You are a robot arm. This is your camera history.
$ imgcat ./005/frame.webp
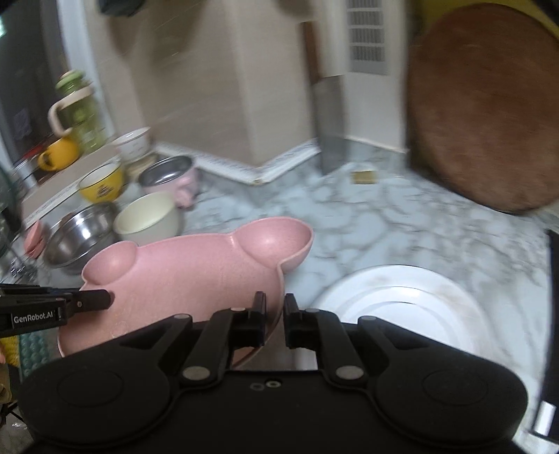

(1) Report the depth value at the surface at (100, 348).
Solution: 5.8 centimeters
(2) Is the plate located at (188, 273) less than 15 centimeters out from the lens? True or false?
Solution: False
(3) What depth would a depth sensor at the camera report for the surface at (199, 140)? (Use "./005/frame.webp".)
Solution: 48.4 centimeters
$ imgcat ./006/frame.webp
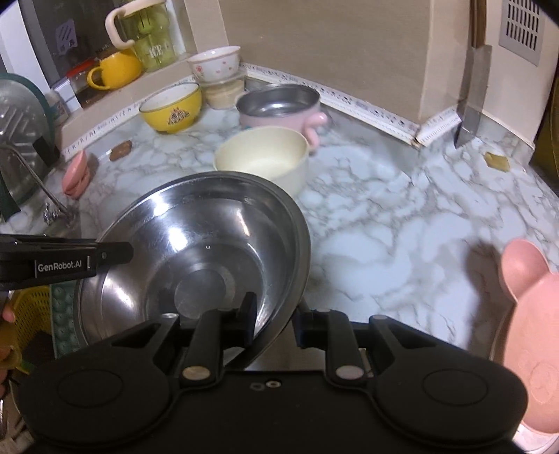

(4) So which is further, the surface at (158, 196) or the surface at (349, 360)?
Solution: The surface at (158, 196)
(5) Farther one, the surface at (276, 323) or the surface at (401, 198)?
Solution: The surface at (401, 198)
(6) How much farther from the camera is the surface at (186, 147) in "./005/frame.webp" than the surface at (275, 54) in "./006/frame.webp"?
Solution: 13.9 centimeters
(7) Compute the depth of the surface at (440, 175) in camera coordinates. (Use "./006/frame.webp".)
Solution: 31.8 centimeters
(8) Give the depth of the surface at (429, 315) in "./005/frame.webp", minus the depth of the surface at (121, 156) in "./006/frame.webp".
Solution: -22.1 centimeters
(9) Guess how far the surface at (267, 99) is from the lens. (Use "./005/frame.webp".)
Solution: 35.9 centimeters
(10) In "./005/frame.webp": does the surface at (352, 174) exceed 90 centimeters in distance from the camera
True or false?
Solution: False
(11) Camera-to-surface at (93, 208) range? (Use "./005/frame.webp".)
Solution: 45.9 centimeters
